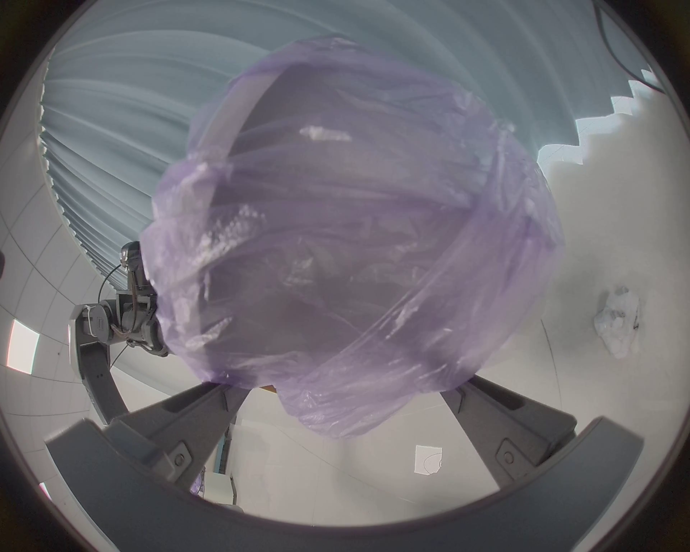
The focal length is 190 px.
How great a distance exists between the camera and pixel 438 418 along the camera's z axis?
13.61 inches

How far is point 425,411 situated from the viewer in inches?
15.16

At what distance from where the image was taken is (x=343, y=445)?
0.544m

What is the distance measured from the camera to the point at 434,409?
1.215 feet

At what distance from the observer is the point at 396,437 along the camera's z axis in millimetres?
407

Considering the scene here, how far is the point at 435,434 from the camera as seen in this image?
330 millimetres

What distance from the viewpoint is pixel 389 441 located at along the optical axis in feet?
1.370
